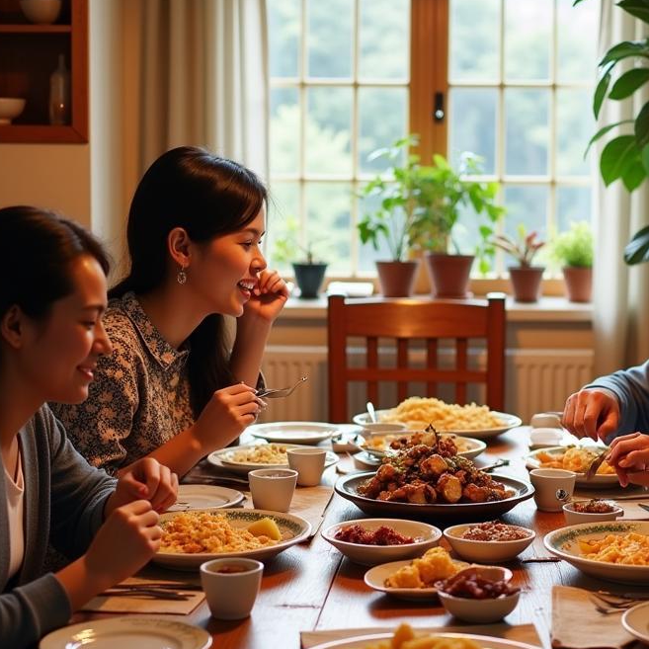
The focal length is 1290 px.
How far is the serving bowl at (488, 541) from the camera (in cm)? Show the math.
Endpoints: (442, 539), (534, 539)
True size ≈ 12.8 cm
Size in the image = 534 − 442 = 92 px
Distance from the camera = focal length × true size ÷ size in the image = 1290 × 12.8 ÷ 92 = 179.5 cm
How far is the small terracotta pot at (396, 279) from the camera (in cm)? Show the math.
Endpoints: (376, 268), (417, 268)
True size ≈ 14.7 cm
Size in the image = 417 − 376 = 41 px
Distance from the camera = focal length × true size ÷ size in the image = 1290 × 14.7 ÷ 41 = 462.5 cm
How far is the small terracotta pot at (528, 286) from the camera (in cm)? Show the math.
Endpoints: (526, 265), (526, 303)
True size ≈ 13.6 cm
Size in the image = 303 − 265 = 38 px
Distance from the camera = focal length × true size ÷ size in the image = 1290 × 13.6 ÷ 38 = 461.7 cm
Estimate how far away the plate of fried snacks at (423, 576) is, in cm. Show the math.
Endpoints: (377, 591), (464, 563)
True size ≈ 11.9 cm
Size in the image = √((464 − 377)² + (591 − 563)²) = 91 px
Distance from the camera = focal length × true size ÷ size in the image = 1290 × 11.9 ÷ 91 = 168.7 cm
